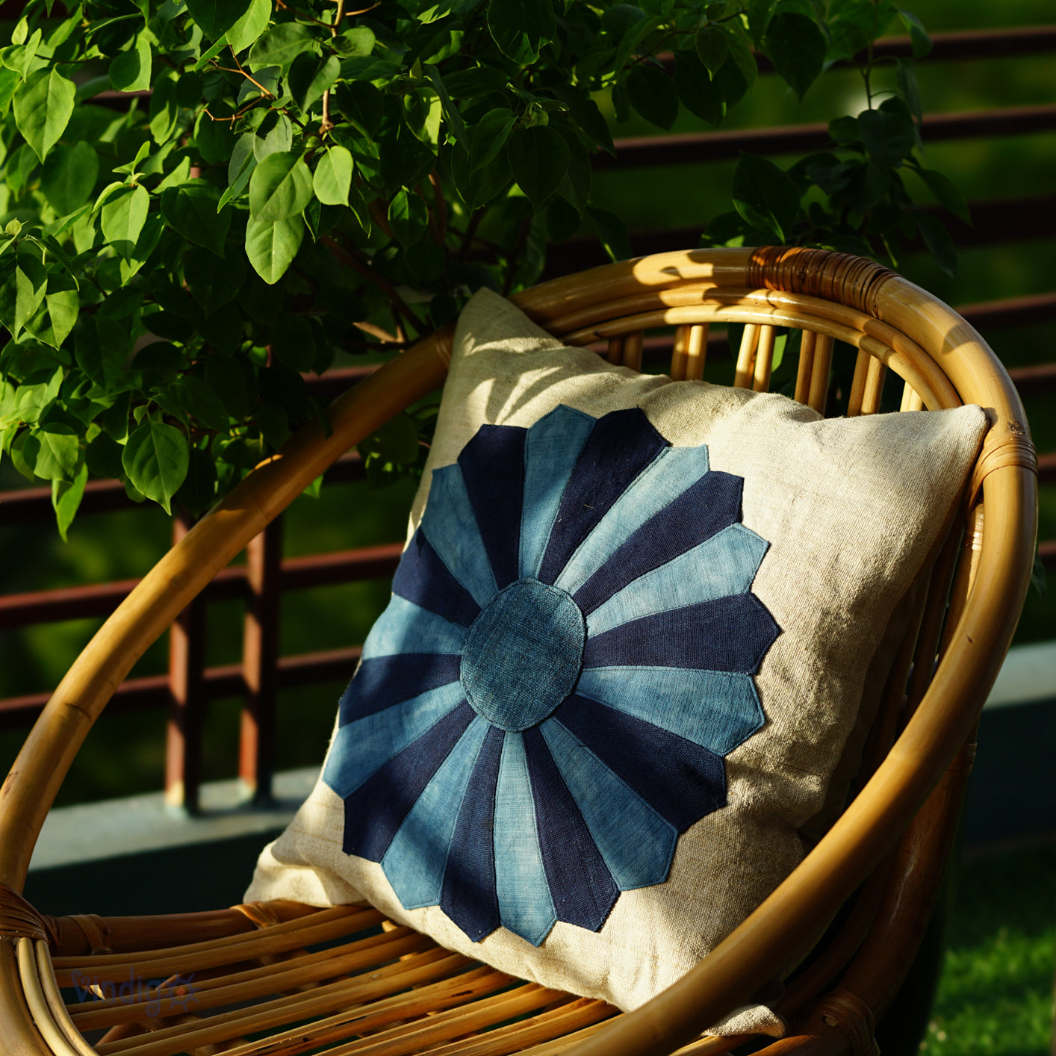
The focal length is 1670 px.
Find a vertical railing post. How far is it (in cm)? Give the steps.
Position in the image: (186, 698)
Opposite edges: (184, 810), (186, 512)
Size in the image = √((186 − 184)² + (810 − 512)²) = 298 px
Real size ≈ 33.9 cm
Distance from the camera = focal length × real size / size in the image = 1670 × 33.9 / 298 = 190.0 cm
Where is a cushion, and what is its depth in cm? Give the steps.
Position in the image: (616, 661)
Opposite edges: (431, 930), (790, 402)
Size in the image = √((790 − 431)² + (930 − 402)²) = 638 px
Real size ≈ 45.3 cm
Distance from the camera = focal length × real size / size in the image = 1670 × 45.3 / 638 = 118.6 cm
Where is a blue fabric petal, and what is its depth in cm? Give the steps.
Position in the image: (474, 849)
Opposite edges: (468, 936), (491, 727)
Size in the image = √((491 − 468)² + (936 − 727)²) = 210 px
Real size ≈ 15.1 cm
Distance from the camera = focal length × real size / size in the image = 1670 × 15.1 / 210 = 120.1 cm
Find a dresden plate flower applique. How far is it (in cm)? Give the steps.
Position in the image: (551, 677)
Opposite edges: (454, 922), (653, 428)
Size in the image = √((653 − 454)² + (922 − 428)²) = 533 px
Real size ≈ 38.4 cm
Distance from the camera = focal length × real size / size in the image = 1670 × 38.4 / 533 = 120.3 cm
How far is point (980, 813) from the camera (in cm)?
222.2
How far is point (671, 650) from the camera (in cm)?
116.3
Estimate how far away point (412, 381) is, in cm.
143.0
